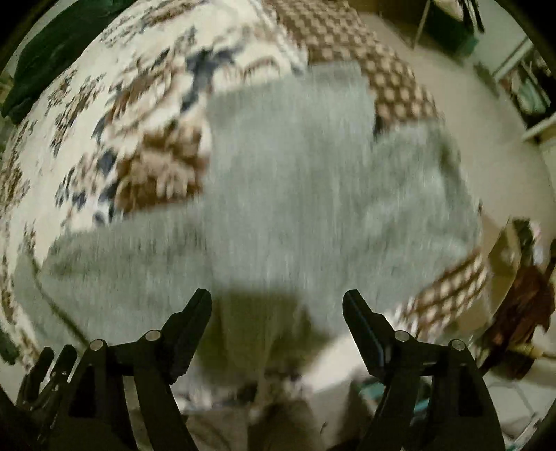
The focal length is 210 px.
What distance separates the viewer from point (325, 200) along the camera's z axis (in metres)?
0.234

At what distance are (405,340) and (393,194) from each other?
0.704 feet

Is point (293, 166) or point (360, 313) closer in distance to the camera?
point (360, 313)

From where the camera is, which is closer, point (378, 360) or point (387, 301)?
point (378, 360)

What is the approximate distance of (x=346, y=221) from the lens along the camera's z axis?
0.777 ft

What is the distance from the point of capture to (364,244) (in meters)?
0.241

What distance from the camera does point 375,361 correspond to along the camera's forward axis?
72mm

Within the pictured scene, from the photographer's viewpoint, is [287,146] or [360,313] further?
[287,146]

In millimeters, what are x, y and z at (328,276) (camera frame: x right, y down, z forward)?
(61, 48, 242)

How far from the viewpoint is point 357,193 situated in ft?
0.772

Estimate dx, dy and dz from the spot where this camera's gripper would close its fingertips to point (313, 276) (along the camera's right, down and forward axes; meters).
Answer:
(0.042, 0.011, 0.113)

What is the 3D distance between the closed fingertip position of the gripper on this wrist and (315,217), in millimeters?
128

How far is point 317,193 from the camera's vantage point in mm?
234

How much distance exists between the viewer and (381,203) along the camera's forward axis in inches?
9.38

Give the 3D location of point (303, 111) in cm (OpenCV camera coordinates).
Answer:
(3.5, -16.1, 24.1)

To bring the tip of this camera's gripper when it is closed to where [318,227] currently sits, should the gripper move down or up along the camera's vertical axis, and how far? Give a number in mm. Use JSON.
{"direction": "up", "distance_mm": 46}

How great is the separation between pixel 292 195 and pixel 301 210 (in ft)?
0.067

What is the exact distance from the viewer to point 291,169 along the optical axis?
0.772 ft

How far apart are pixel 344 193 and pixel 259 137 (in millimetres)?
122

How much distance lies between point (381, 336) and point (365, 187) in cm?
19.8

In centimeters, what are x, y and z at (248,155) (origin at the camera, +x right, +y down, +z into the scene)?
(-3.3, -9.4, 23.9)

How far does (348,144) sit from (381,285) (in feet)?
0.598

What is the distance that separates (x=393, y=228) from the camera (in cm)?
24.1

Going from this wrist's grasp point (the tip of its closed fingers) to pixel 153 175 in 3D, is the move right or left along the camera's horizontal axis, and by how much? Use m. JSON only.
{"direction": "left", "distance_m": 0.179}

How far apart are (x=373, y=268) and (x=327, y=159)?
0.144 metres
